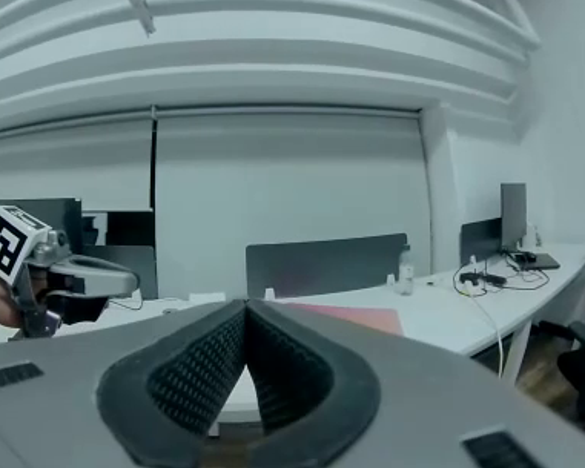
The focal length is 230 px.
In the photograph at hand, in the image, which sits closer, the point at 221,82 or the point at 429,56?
the point at 221,82

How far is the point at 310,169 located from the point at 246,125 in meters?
0.47

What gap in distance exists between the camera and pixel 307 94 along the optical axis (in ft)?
3.84

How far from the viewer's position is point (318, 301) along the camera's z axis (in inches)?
40.93

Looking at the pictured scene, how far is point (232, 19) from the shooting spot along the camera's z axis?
0.85 m

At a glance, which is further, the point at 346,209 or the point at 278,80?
the point at 346,209

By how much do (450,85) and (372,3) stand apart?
918mm

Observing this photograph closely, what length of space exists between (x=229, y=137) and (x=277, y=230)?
610mm

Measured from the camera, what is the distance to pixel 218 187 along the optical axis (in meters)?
1.23

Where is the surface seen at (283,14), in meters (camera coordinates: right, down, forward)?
(0.004, -1.161, 0.910)

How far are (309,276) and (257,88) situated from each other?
98.8 cm

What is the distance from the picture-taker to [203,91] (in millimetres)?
1006

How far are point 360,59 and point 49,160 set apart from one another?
2.11 meters

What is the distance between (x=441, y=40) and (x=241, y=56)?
137.3cm

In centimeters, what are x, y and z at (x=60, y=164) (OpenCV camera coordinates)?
(-148.1, -38.1, 99.3)

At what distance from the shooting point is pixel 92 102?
0.87 m

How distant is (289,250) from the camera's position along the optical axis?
105.0 centimetres

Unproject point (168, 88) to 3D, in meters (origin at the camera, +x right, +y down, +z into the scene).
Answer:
(-0.625, -0.740, 0.921)

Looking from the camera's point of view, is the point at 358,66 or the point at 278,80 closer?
the point at 278,80

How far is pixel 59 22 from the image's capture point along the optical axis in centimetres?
43.4

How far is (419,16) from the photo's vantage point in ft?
2.65
